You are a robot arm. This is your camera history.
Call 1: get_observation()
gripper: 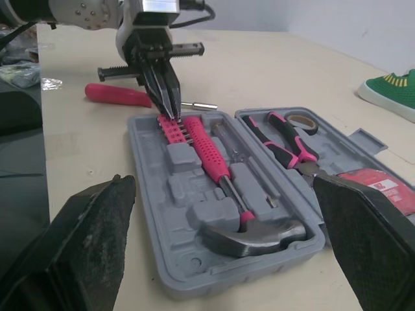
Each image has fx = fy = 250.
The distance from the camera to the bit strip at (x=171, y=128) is 275 mm.
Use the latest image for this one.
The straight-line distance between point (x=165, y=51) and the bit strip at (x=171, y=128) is 82 mm.
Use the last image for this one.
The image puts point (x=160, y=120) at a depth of 280 mm.
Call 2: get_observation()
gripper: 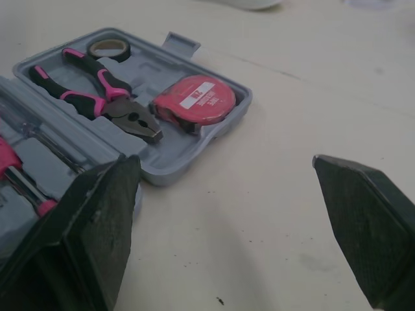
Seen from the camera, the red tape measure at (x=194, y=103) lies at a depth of 206 mm.
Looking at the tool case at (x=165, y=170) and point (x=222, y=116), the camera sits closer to the tool case at (x=165, y=170).
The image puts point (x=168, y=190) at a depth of 180 mm.
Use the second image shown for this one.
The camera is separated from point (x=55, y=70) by 247 mm.
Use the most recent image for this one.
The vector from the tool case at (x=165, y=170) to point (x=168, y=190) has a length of 16 mm.
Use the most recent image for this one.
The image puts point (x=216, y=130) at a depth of 197 mm.
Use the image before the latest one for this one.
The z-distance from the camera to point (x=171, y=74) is 281 mm.
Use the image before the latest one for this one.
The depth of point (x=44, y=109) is 306 mm.
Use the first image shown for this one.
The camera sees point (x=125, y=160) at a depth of 251 mm.
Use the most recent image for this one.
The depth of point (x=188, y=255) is 154 mm.
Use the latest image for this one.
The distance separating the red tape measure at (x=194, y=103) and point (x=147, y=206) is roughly 88 mm.
